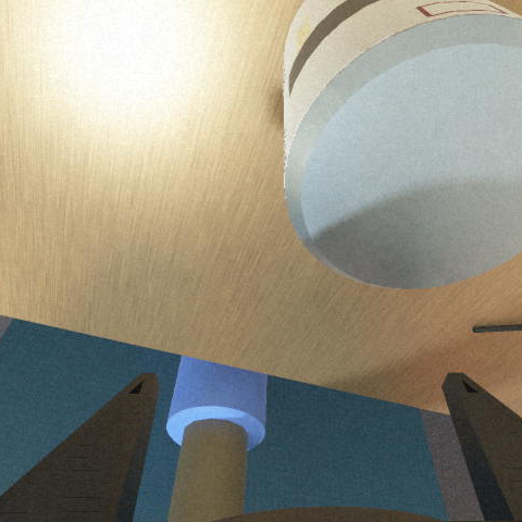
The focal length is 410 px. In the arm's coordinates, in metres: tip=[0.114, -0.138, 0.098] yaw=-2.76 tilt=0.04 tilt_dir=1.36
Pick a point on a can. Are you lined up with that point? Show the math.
Can: pixel (430, 136)
Where the gripper would land: (293, 176)
Offset right in the picture ≈ 0.025 m
Offset up in the picture ≈ 0.073 m
Picture right, in the arm's axes = (cos(yaw), sin(yaw)) = (cos(-2.76), sin(-2.76)) = (-0.928, -0.372)
Picture up, in the arm's axes = (-sin(yaw), cos(yaw)) = (0.372, -0.928)
Move = offset right × picture right + offset up × picture up = 0.025 × (-0.928, -0.372) + 0.073 × (0.372, -0.928) = (0.004, -0.077) m
Target = tip + move = (0.114, -0.138) + (0.004, -0.077) = (0.118, -0.215) m
Distance to move = √(0.004² + (-0.077)²) = 0.077 m
Lined up (within 0.02 m)? 0.077 ≥ 0.02, so no
